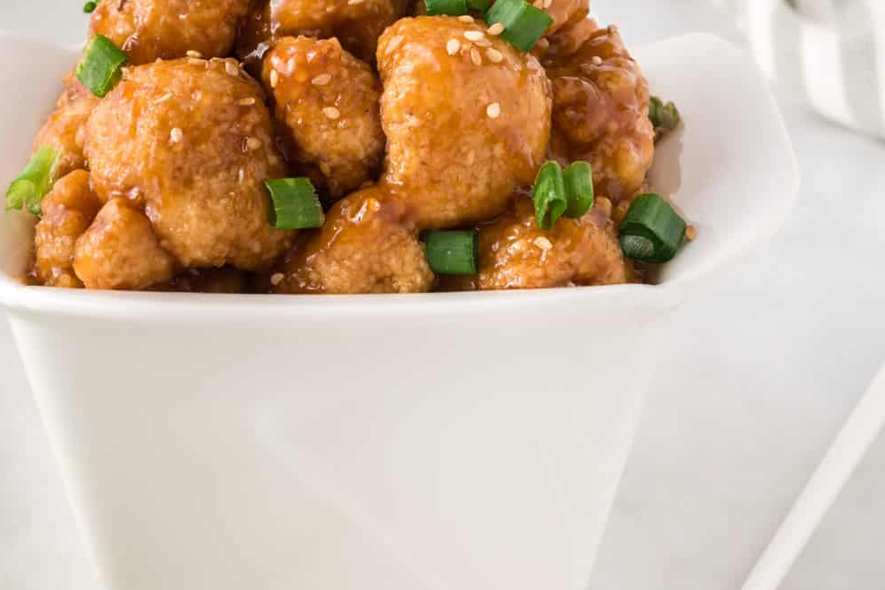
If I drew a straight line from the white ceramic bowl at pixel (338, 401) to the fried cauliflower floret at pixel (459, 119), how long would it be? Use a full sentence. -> A string stretched from the white ceramic bowl at pixel (338, 401) to the fried cauliflower floret at pixel (459, 119) would measure 0.051 m.
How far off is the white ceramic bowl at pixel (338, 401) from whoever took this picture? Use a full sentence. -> The scene depth at the white ceramic bowl at pixel (338, 401) is 0.461 m.
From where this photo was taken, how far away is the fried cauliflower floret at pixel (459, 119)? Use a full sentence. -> The fried cauliflower floret at pixel (459, 119) lies at roughly 0.458 m from the camera.
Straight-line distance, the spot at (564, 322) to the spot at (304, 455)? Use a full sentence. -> The spot at (564, 322) and the spot at (304, 455) are 0.052 m apart.
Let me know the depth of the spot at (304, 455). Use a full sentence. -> The spot at (304, 455) appears at a camera distance of 0.469 m.
